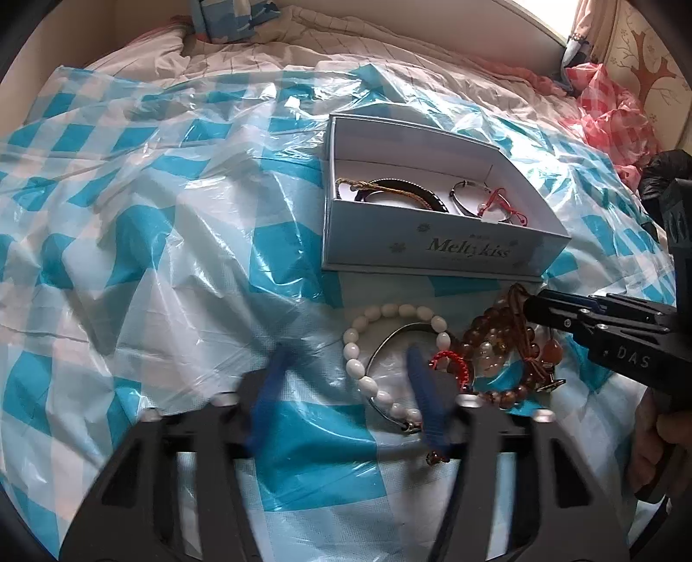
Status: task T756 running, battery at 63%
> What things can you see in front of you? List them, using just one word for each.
Box, bracelets, sheet, gripper, hand, curtain
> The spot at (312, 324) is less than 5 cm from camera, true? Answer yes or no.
no
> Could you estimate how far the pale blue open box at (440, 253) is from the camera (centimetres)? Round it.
roughly 15 cm
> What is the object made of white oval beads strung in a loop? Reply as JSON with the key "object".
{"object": "bracelet"}
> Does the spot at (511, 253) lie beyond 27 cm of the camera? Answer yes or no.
no
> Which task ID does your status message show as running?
Task T756
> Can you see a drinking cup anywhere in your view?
No, there is no drinking cup in view.
